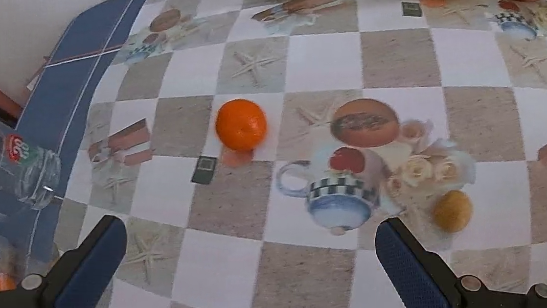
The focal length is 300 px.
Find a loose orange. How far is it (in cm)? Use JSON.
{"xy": [241, 124], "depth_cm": 22.1}
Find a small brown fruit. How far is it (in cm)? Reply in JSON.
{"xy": [452, 210], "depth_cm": 15.1}
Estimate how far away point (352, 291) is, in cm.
16.8
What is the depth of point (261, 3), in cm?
32.7
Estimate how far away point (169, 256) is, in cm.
22.7
